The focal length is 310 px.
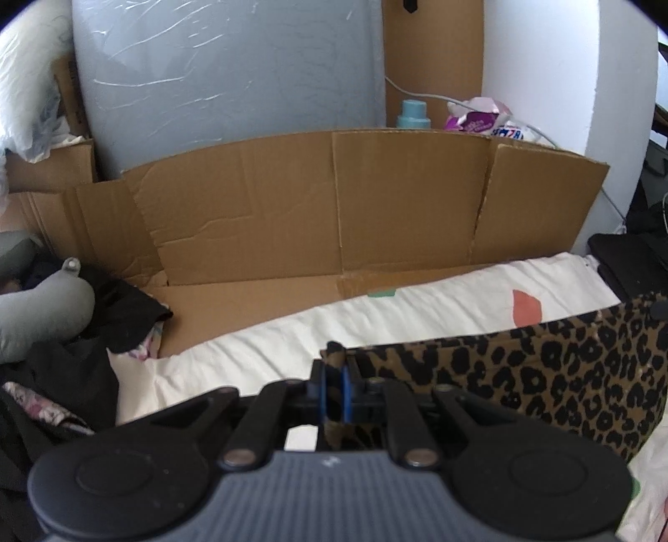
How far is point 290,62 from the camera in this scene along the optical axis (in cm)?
30.8

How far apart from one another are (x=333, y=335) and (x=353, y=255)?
0.483ft

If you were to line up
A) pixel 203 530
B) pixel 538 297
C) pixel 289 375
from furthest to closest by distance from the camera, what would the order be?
1. pixel 538 297
2. pixel 289 375
3. pixel 203 530

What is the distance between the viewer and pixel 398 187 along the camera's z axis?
0.39m

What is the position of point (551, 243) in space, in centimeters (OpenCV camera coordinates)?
(38.8, -8.9, 44.7)

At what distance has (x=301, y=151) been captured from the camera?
362 mm

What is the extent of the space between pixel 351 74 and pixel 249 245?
285 millimetres

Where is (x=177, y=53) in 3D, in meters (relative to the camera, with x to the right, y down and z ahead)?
(-0.197, -0.308, 0.271)

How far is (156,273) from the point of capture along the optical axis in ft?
1.61

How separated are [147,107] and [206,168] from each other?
134 mm

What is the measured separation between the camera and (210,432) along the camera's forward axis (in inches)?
2.76

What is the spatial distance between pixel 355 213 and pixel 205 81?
0.904 feet

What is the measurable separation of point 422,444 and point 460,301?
14.73 inches

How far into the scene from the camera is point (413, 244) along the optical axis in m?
0.45

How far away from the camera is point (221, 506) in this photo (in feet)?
0.14

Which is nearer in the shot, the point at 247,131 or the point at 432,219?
the point at 247,131

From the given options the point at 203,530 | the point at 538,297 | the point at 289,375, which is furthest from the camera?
the point at 538,297

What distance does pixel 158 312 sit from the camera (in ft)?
1.33

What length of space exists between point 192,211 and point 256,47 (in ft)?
0.81

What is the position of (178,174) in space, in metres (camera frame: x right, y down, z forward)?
(-0.209, -0.164, 0.368)

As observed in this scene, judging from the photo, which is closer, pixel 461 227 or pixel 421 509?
pixel 421 509

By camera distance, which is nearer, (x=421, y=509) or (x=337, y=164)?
(x=421, y=509)

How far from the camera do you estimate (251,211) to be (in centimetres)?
41.4
